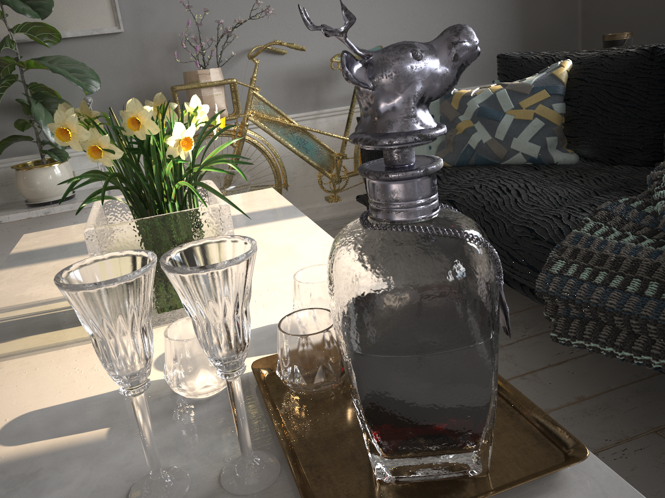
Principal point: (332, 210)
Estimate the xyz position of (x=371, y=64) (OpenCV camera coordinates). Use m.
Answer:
(0.03, -0.11, 0.44)

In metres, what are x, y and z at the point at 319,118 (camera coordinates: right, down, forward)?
(-0.07, -0.49, 3.08)

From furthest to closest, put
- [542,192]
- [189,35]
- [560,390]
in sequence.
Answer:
[189,35]
[542,192]
[560,390]

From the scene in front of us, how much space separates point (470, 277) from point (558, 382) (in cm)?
120

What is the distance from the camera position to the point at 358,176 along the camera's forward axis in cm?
322

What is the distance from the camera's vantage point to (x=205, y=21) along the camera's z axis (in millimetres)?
2797

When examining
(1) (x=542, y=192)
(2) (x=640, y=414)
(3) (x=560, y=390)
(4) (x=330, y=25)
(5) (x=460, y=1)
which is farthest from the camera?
(5) (x=460, y=1)

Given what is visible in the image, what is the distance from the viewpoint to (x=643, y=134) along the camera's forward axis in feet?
6.07

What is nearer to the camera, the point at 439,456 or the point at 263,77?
the point at 439,456

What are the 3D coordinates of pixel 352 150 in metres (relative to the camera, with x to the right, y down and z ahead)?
(0.11, -0.33, 3.18)

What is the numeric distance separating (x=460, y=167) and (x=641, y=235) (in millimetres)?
937

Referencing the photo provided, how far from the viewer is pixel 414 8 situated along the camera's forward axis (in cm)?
311

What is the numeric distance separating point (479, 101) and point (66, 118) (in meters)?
1.64

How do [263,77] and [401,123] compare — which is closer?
[401,123]

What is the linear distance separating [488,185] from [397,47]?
1.53 m

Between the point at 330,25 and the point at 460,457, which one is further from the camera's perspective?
the point at 330,25

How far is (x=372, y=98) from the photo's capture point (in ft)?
1.47

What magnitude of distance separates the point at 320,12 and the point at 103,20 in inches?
41.4

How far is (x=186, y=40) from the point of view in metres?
2.65

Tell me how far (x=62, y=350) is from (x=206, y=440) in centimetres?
36

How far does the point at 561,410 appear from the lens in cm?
137

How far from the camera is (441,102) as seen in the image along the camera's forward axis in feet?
7.40

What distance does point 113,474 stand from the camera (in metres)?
0.57
